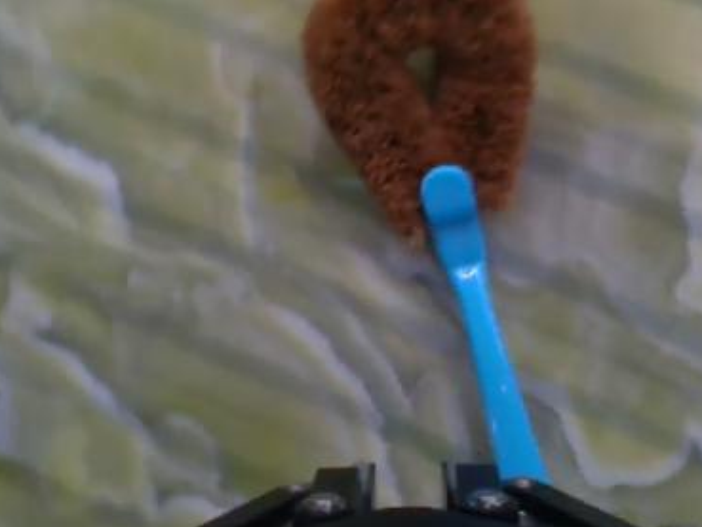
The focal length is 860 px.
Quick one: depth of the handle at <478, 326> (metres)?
0.317 m or so.
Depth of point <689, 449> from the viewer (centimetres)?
The camera is 32.3 cm from point <689, 449>.
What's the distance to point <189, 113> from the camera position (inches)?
Point <189, 113> sits about 13.6 in away.
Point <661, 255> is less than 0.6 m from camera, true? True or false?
True
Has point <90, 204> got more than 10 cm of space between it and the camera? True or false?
True
